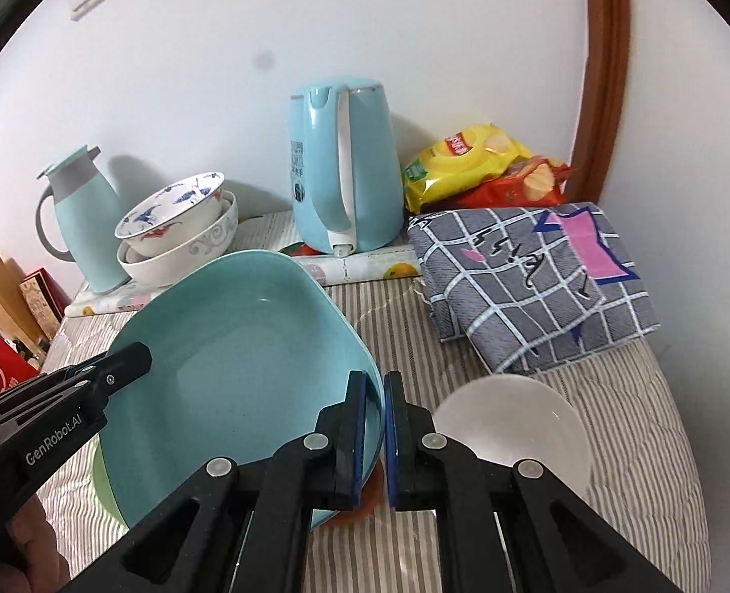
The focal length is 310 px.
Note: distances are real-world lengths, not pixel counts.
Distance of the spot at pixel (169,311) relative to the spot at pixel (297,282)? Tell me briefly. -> My estimate is 7.9 centimetres.
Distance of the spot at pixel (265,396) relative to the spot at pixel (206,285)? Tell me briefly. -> My estimate is 7.0 centimetres.
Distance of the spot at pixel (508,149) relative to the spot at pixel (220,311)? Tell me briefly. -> My estimate is 37.2 centimetres.
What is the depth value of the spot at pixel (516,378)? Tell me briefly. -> Somewhere near 19.9 centimetres.
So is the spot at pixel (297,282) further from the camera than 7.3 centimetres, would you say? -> yes
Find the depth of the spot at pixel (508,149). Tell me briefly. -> About 33.6 centimetres.
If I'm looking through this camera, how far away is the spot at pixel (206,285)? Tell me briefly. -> I'd say 15.8 centimetres.
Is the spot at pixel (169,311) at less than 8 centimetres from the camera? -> no
